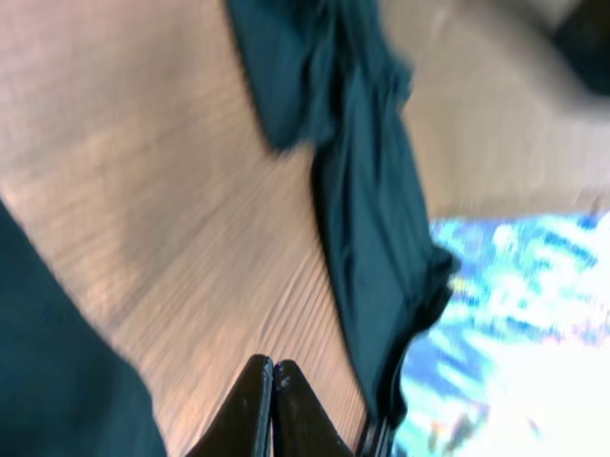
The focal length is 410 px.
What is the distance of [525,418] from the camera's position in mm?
961

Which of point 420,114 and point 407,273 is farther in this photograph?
point 420,114

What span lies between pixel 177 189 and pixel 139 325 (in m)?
0.077

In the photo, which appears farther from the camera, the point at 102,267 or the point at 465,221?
the point at 465,221

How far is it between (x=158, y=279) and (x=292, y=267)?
13.7cm

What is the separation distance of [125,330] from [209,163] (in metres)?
0.113

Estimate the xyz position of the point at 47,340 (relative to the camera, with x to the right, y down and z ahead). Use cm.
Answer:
(-10.5, 4.6, 16.0)

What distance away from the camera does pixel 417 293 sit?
0.603m

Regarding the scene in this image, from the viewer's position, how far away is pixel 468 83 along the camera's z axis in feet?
1.953

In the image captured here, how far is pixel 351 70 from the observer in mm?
415

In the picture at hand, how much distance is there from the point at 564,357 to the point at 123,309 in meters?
0.882

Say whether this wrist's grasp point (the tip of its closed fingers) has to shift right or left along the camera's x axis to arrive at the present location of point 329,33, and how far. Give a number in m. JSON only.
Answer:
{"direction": "right", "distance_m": 0.031}

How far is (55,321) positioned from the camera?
0.163 meters

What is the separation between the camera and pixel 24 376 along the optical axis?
0.151 m

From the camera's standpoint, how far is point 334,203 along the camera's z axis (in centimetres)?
37.5

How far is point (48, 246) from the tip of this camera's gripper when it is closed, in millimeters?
123

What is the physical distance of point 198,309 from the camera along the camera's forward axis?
0.236 metres

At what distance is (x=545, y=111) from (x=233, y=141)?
49.6cm

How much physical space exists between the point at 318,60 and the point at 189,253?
0.230m

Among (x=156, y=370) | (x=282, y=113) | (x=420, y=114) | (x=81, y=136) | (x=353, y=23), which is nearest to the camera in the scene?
(x=81, y=136)

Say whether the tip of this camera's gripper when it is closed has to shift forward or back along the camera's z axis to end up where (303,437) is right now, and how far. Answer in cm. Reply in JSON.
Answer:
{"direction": "back", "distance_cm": 3.6}

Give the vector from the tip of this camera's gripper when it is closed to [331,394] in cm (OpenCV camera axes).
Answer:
(3.1, 11.4, 27.4)

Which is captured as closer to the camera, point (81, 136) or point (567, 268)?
point (81, 136)

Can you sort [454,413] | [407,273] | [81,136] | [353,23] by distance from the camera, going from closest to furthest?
1. [81,136]
2. [353,23]
3. [407,273]
4. [454,413]

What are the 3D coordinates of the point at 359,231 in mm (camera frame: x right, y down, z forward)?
(53, 3, 416)

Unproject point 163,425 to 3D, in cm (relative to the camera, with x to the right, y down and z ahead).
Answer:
(-7.3, 10.2, 20.6)

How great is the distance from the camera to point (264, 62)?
0.315m
